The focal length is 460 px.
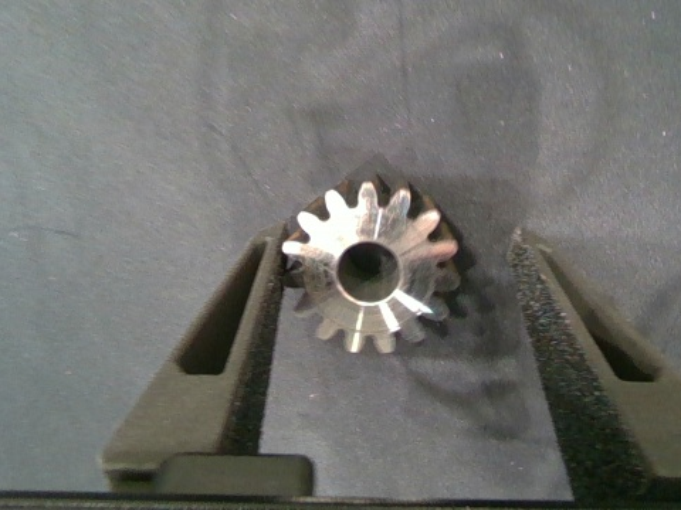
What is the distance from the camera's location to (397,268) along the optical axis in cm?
11.5

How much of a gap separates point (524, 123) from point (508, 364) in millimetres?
71

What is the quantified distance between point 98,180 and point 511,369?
136 mm

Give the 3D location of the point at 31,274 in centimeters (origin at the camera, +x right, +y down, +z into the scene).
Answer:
(-9.7, 0.6, 14.8)

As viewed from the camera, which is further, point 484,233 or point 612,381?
point 484,233

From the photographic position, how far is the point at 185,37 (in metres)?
0.124

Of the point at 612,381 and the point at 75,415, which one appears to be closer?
the point at 612,381

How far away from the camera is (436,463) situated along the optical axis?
0.495 ft

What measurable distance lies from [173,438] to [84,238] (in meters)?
0.098

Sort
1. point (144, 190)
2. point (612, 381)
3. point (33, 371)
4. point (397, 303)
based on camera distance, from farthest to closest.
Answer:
point (33, 371), point (144, 190), point (397, 303), point (612, 381)

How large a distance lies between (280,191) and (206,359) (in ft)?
0.197

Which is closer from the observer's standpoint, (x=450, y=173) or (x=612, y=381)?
(x=612, y=381)

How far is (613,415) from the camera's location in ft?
0.231

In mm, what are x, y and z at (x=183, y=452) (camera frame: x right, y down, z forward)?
(-22, 28, 65)

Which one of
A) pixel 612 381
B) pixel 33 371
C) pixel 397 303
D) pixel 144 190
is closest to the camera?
pixel 612 381

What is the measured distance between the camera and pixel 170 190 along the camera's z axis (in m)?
0.135

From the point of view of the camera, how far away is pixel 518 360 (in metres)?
0.138

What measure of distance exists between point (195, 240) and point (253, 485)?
0.299 ft

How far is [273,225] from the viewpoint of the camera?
13.4 cm

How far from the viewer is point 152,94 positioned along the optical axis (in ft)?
0.423

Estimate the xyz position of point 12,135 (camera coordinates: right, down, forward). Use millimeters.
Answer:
(-95, -35, 137)

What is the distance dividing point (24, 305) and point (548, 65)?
0.562ft

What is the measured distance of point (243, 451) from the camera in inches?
3.00
